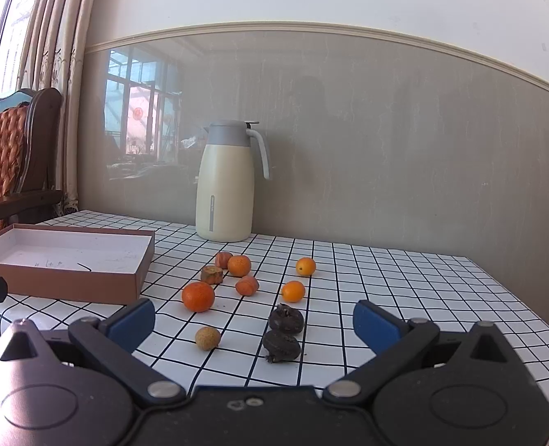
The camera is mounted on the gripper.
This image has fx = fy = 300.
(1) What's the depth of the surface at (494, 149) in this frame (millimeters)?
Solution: 664 millimeters.
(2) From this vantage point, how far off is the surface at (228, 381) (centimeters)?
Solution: 25.6 centimeters.
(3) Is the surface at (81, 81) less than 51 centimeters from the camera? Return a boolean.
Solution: False
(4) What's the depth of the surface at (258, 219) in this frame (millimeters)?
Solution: 798 millimeters.
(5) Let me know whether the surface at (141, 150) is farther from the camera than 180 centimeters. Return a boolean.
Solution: False
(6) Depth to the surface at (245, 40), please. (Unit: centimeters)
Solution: 71.4 centimeters.
